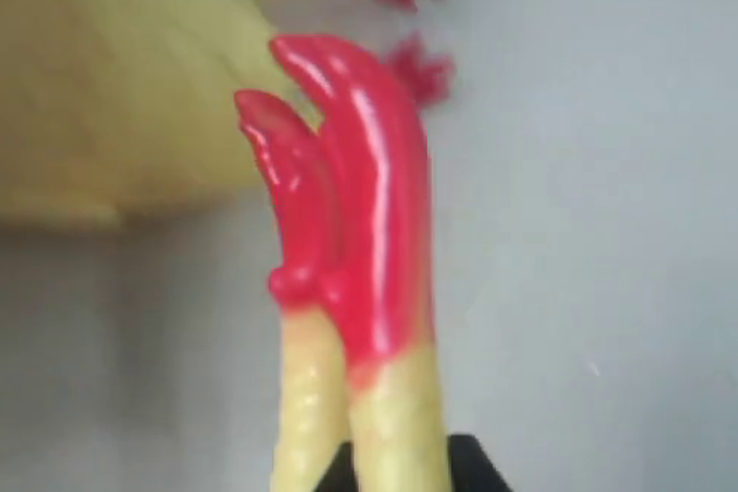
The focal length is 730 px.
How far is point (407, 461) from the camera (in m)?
0.091
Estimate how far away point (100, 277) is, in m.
0.293
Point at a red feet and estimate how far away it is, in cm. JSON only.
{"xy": [425, 74], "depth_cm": 36.3}
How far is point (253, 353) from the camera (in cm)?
30.5
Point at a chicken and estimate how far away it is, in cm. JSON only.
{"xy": [82, 84], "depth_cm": 27.8}
